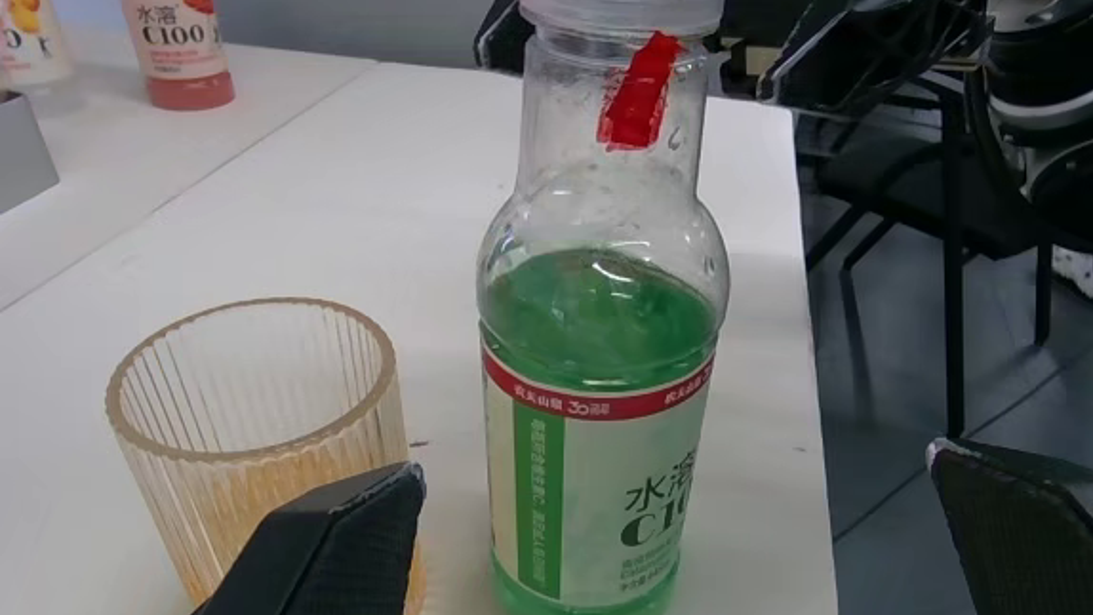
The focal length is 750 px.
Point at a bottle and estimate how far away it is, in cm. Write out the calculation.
Pixel: (602, 259)
Opposite edges: (478, 300), (726, 300)
Size in pixels = 726 - 478 = 248 px
Real size: about 6.0 cm
Depth = focal length * real size / size in pixels = 750 * 6.0 / 248 = 18.1 cm
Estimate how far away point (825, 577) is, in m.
0.265
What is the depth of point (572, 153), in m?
0.161
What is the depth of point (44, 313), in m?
0.360
